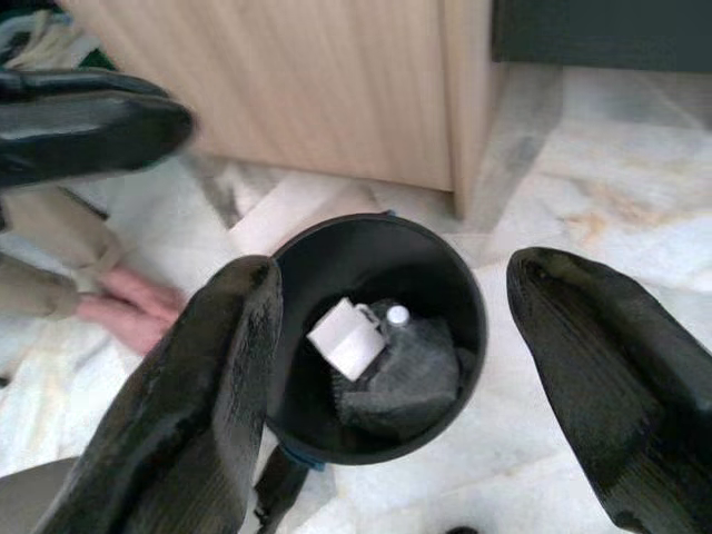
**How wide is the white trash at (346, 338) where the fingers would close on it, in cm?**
My estimate is 9.1 centimetres.

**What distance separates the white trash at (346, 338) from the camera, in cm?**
Its depth is about 62.6 centimetres.

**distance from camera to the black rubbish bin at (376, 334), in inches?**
Around 24.7 inches.

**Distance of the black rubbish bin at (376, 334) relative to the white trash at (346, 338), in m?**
Just about 0.042 metres.

